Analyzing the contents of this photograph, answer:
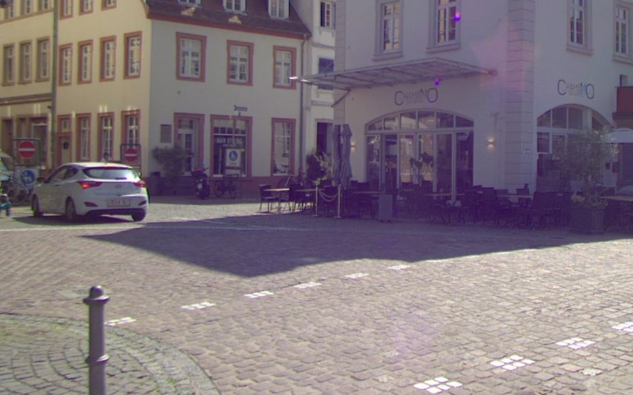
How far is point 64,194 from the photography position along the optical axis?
1740 centimetres

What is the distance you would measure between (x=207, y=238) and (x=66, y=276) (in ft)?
12.8

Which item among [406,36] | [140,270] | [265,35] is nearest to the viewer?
[140,270]

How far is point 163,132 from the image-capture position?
100.0ft

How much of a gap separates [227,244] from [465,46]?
11.4m

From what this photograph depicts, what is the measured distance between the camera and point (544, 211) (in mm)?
14916

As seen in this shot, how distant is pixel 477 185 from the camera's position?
18.7 m

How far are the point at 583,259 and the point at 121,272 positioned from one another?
20.7ft

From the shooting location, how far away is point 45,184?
18.8 meters

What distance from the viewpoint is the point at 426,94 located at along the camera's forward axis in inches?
834

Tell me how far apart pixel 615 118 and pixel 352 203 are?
30.3 feet

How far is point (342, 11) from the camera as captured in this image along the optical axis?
24.5 metres

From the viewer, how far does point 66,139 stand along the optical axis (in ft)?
117

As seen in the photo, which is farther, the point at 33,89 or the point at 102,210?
the point at 33,89

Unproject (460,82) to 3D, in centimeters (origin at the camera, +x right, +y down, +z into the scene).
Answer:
(440, -338, 2002)

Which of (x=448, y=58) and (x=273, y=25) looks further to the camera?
(x=273, y=25)

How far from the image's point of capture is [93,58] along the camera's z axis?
32.9 metres

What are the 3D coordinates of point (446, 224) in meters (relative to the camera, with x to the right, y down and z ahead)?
(3.15, 0.64, 16.16)

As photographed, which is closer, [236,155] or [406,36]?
[406,36]

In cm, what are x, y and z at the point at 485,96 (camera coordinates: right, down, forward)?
(496, -285, 1921)

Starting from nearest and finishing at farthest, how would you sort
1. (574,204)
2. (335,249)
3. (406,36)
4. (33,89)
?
(335,249) < (574,204) < (406,36) < (33,89)

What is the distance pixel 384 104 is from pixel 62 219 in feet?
34.3

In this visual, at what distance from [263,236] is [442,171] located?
9.75 metres
